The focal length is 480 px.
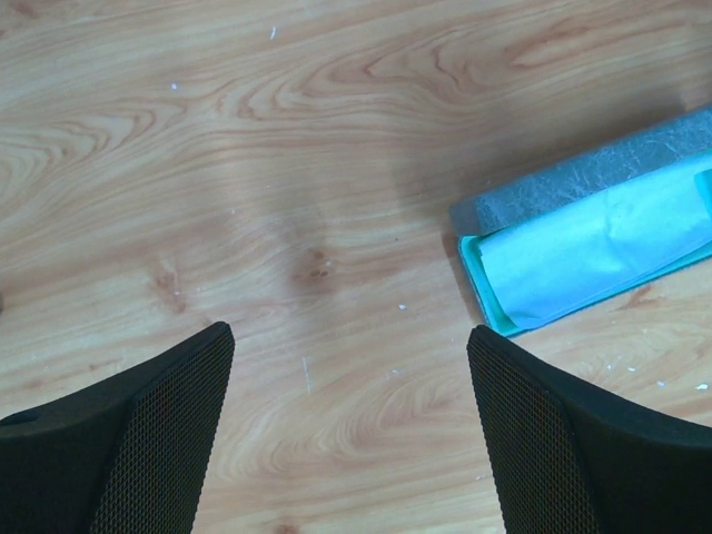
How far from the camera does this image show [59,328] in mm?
285

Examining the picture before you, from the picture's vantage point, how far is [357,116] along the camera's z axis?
0.279m

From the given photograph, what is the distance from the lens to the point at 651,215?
0.282 meters

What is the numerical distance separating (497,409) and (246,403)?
207 millimetres

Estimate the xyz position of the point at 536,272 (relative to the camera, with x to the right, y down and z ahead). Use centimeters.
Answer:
(10.6, 0.3, 28.4)

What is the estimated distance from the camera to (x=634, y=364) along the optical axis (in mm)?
296

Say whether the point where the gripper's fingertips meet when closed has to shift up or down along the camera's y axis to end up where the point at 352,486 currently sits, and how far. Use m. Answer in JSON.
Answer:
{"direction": "down", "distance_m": 0.118}

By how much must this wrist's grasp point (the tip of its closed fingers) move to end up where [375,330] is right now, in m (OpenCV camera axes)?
(0.014, 0.019, 0.141)

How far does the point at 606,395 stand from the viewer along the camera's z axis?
0.301ft

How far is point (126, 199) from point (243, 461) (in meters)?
0.174

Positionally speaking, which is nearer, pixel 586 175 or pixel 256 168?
pixel 586 175

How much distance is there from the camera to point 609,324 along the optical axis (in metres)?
0.293

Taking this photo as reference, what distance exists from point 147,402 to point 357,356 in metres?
0.210

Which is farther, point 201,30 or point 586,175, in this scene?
point 201,30

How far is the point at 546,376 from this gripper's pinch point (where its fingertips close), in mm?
65

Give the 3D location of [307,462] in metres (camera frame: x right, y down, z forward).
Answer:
(-0.030, 0.122, 0.297)

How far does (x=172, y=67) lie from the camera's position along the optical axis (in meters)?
0.273

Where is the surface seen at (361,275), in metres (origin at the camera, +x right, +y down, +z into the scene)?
(0.003, 0.005, 0.287)

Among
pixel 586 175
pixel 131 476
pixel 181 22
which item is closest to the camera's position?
pixel 131 476

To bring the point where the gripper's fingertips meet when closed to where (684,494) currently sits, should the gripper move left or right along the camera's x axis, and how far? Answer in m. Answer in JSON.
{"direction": "right", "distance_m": 0.039}

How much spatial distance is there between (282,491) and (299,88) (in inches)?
9.63

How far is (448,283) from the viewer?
0.289 metres

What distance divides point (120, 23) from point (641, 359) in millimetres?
367

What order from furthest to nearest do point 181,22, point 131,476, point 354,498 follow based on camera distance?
point 354,498 → point 181,22 → point 131,476

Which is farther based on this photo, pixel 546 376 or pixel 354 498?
pixel 354 498

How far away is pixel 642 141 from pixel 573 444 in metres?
0.168

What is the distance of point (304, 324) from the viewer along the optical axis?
0.289m
